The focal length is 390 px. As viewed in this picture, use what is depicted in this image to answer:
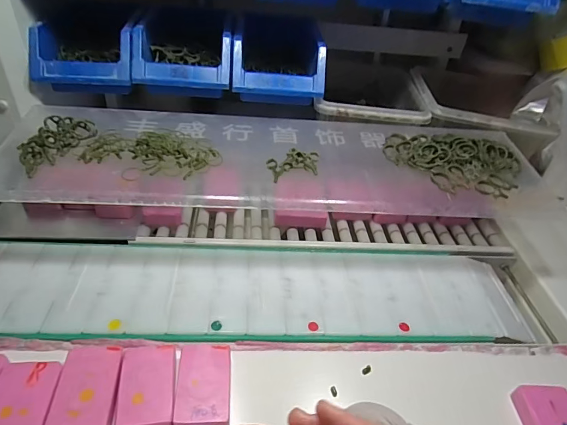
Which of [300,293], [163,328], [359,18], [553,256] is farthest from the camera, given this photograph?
[359,18]

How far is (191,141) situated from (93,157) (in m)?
0.10

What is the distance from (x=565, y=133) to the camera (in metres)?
0.56

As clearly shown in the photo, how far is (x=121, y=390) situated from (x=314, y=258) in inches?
9.47

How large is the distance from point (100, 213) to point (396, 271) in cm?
37.3

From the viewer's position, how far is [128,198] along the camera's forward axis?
377 millimetres

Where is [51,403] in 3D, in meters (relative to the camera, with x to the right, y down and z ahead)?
(-0.179, 0.147, 0.297)

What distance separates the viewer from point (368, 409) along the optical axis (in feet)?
0.98

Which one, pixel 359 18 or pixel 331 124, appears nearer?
pixel 331 124

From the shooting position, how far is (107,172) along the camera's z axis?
1.305 ft

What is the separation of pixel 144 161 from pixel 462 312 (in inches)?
14.85

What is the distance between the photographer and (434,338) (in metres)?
0.40

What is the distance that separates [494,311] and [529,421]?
11.8 centimetres

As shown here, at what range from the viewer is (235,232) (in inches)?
19.58

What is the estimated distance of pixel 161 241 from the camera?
0.47 m

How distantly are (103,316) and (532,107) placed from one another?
65.7 centimetres

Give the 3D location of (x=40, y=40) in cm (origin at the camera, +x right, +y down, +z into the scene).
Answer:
(-31.0, -21.9, 49.0)

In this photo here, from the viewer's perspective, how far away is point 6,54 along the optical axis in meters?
0.47

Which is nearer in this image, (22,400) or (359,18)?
(22,400)

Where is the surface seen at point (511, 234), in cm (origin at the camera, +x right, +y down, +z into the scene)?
(32.6, 3.2, 55.7)

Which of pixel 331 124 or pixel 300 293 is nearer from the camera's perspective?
pixel 300 293

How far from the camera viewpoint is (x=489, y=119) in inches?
21.81

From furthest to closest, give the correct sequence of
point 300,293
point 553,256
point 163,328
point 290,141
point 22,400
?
point 553,256, point 290,141, point 300,293, point 163,328, point 22,400
